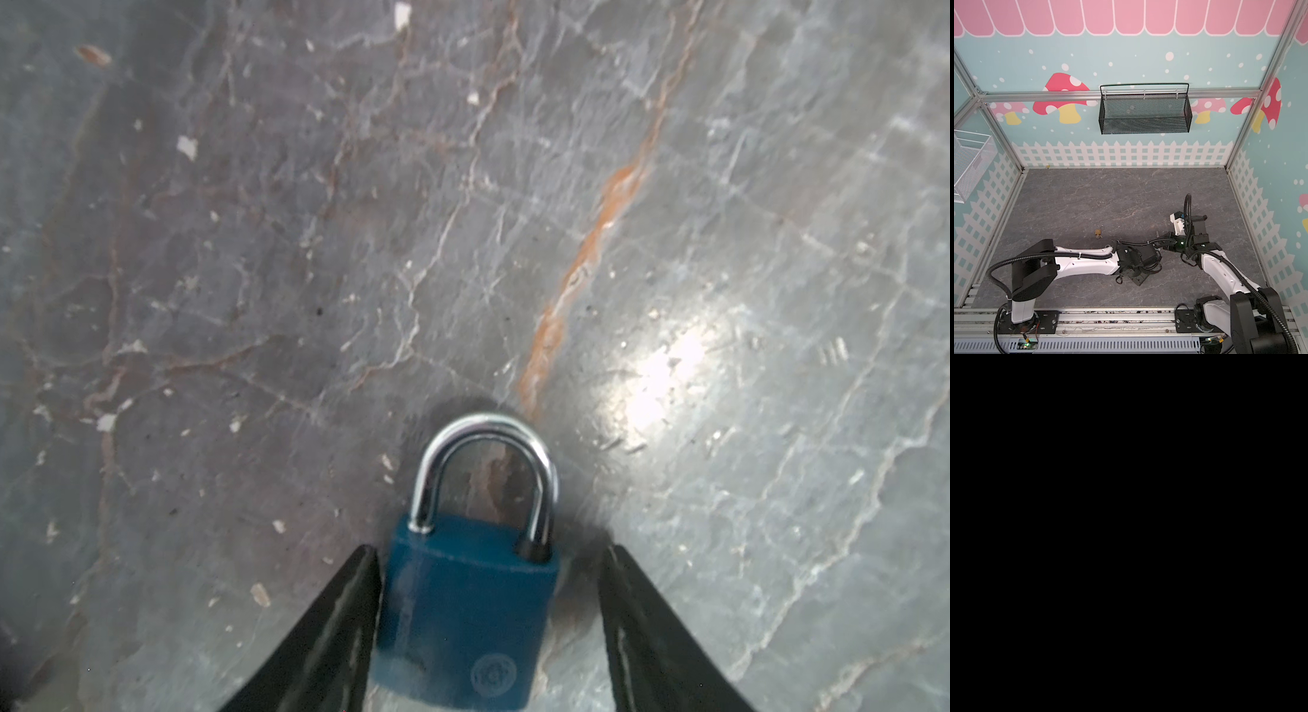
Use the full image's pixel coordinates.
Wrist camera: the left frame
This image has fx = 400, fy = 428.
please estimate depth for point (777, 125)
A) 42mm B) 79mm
B)
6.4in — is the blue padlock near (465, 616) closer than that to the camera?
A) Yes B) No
A)
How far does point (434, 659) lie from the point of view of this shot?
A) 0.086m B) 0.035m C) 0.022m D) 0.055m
A)
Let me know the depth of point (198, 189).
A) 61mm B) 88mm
B)
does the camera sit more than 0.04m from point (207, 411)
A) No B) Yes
B)
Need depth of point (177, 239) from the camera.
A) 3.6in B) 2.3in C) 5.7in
A)
